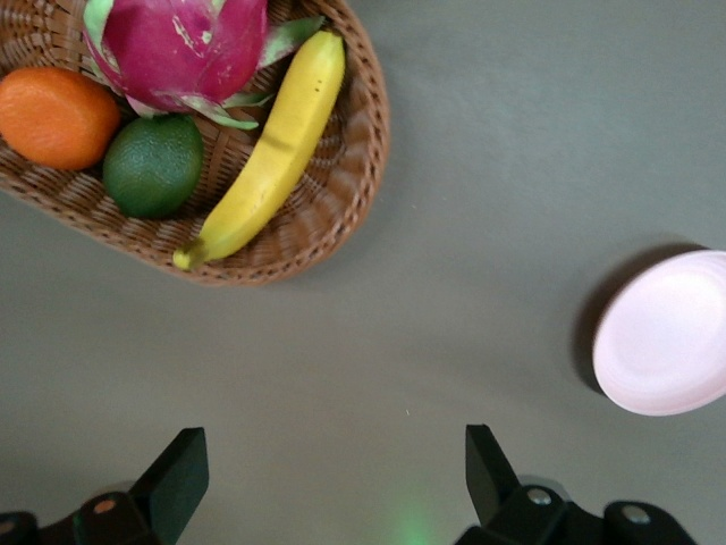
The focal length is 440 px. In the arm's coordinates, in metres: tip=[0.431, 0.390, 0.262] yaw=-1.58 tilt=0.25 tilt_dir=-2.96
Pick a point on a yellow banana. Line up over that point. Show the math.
Yellow banana: pixel (276, 154)
Going straight down, the gripper lands at: (336, 235)
Offset right in the picture ~ -0.042 m
Offset up in the picture ~ 0.081 m
Picture right, in the arm's axes = (cos(yaw), sin(yaw)) = (cos(-1.58), sin(-1.58)) = (-0.009, -1.000)
Picture up, in the arm's axes = (-sin(yaw), cos(yaw)) = (1.000, -0.009)
Move = offset right * picture right + offset up * picture up = -0.042 * (-0.009, -1.000) + 0.081 * (1.000, -0.009) = (0.081, 0.041) m
Goal = tip + move = (0.431, 0.390) + (0.081, 0.041) = (0.512, 0.431) m
Length of the move = sqrt(0.081**2 + 0.041**2) = 0.091 m
Lined up already (within 0.02 m)? 0.091 >= 0.02, so no
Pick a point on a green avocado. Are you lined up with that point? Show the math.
Green avocado: pixel (153, 164)
Going straight down, the gripper lands at: (336, 235)
Offset right in the picture ~ -0.127 m
Offset up in the picture ~ 0.078 m
Picture right, in the arm's axes = (cos(yaw), sin(yaw)) = (cos(-1.58), sin(-1.58)) = (-0.009, -1.000)
Picture up, in the arm's axes = (-sin(yaw), cos(yaw)) = (1.000, -0.009)
Move = offset right * picture right + offset up * picture up = -0.127 * (-0.009, -1.000) + 0.078 * (1.000, -0.009) = (0.079, 0.126) m
Goal = tip + move = (0.431, 0.390) + (0.079, 0.126) = (0.510, 0.516) m
Length of the move = sqrt(0.079**2 + 0.126**2) = 0.149 m
Lined up (within 0.02 m)? 0.149 >= 0.02, so no
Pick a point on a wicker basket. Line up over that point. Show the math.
Wicker basket: pixel (353, 172)
Going straight down, the gripper lands at: (336, 235)
Offset right in the picture ~ 0.015 m
Offset up in the picture ~ 0.066 m
Picture right, in the arm's axes = (cos(yaw), sin(yaw)) = (cos(-1.58), sin(-1.58)) = (-0.009, -1.000)
Picture up, in the arm's axes = (-sin(yaw), cos(yaw)) = (1.000, -0.009)
Move = offset right * picture right + offset up * picture up = 0.015 * (-0.009, -1.000) + 0.066 * (1.000, -0.009) = (0.066, -0.016) m
Goal = tip + move = (0.431, 0.390) + (0.066, -0.016) = (0.497, 0.374) m
Length of the move = sqrt(0.066**2 + (-0.016)**2) = 0.068 m
Lined up already (within 0.02 m)? 0.068 >= 0.02, so no
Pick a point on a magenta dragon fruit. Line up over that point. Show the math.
Magenta dragon fruit: pixel (183, 47)
Going straight down, the gripper lands at: (336, 235)
Offset right in the picture ~ -0.081 m
Offset up in the picture ~ 0.147 m
Picture right, in the arm's axes = (cos(yaw), sin(yaw)) = (cos(-1.58), sin(-1.58)) = (-0.009, -1.000)
Picture up, in the arm's axes = (-sin(yaw), cos(yaw)) = (1.000, -0.009)
Move = offset right * picture right + offset up * picture up = -0.081 * (-0.009, -1.000) + 0.147 * (1.000, -0.009) = (0.148, 0.080) m
Goal = tip + move = (0.431, 0.390) + (0.148, 0.080) = (0.579, 0.470) m
Length of the move = sqrt(0.148**2 + 0.080**2) = 0.168 m
Lined up already (within 0.02 m)? 0.168 >= 0.02, so no
